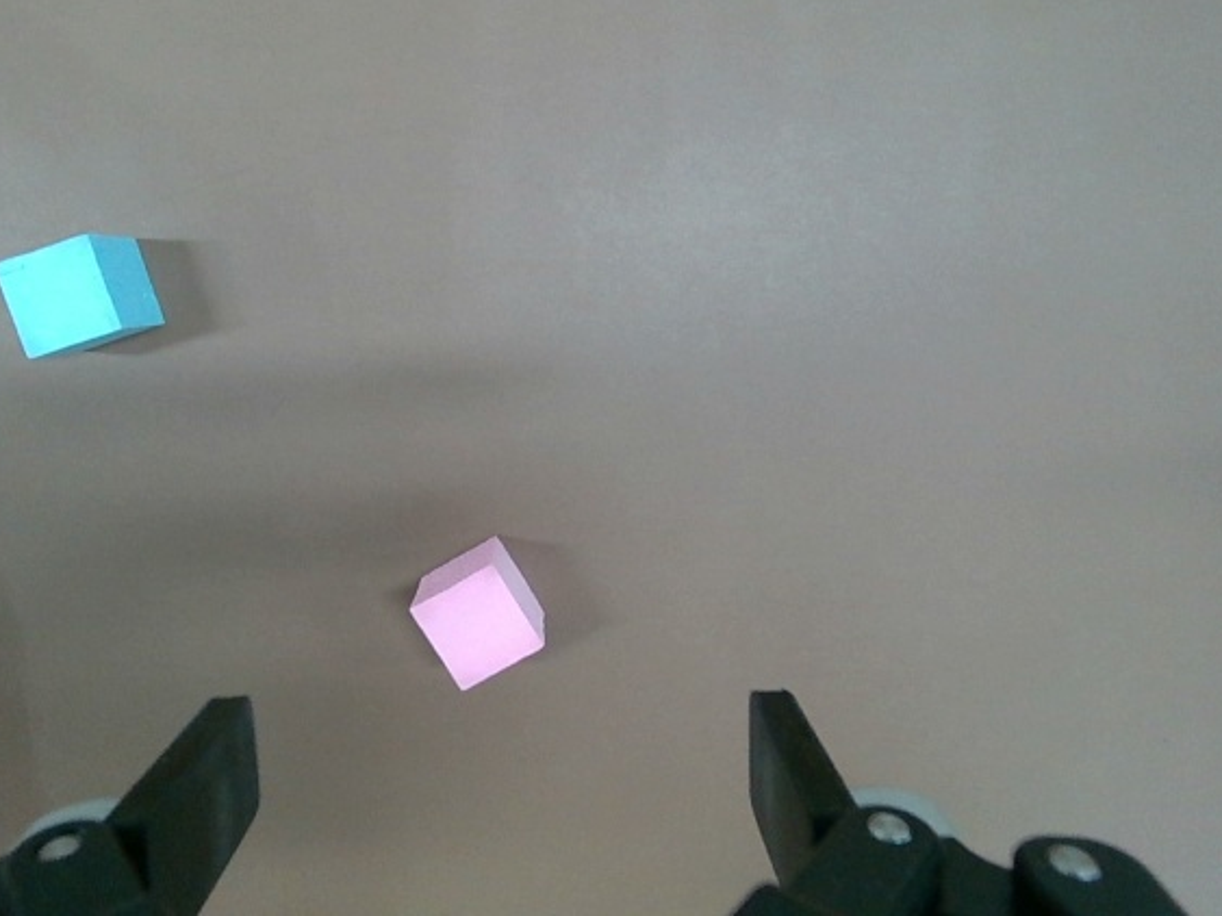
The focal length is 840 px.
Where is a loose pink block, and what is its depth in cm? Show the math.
Position in the image: (480, 615)
Opposite edges: (449, 562), (508, 667)
Size in the image = √((508 - 449)² + (667 - 562)²) = 120 px
Actual size ≈ 7.6 cm
Depth = focal length × actual size / size in the image = 840 × 7.6 / 120 = 53.2 cm
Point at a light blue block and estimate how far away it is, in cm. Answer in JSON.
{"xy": [70, 294], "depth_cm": 48.8}
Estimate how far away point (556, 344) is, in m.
0.552
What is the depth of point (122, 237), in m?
0.529
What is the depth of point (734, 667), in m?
0.579
